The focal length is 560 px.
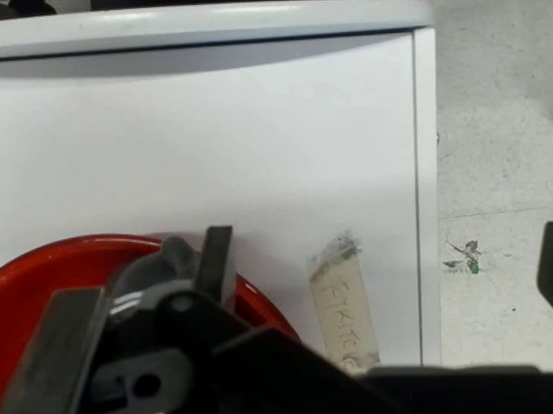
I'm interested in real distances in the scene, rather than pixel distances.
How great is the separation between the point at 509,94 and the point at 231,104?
0.98 m

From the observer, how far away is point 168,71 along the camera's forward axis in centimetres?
25.2

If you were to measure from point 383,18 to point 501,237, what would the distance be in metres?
1.04

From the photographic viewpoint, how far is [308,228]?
265 mm

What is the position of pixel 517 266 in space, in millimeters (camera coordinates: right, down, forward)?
(502, 125, 1172)

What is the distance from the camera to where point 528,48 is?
106.8 cm

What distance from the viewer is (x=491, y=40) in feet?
3.50

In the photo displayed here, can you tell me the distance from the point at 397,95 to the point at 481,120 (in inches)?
36.68

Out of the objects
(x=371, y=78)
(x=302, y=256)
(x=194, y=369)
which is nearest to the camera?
(x=194, y=369)

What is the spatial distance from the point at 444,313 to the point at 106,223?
41.44 inches

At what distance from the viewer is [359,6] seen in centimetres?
21.0

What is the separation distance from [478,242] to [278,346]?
114.6 centimetres

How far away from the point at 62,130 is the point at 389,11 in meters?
0.16

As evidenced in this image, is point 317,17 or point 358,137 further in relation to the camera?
point 358,137

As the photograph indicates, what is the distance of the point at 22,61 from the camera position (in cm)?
25.5

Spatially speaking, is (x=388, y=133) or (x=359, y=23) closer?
(x=359, y=23)

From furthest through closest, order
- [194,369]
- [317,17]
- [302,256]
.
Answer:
[302,256] > [317,17] > [194,369]

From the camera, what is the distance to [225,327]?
4.32 inches

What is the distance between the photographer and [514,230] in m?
1.15

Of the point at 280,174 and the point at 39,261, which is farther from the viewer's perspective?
the point at 280,174

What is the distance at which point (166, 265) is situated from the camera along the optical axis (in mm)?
202

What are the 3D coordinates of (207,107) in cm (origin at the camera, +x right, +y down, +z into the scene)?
(-3.1, -4.5, 25.5)

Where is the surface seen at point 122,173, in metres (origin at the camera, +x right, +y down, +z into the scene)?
(-0.072, -0.016, 0.265)
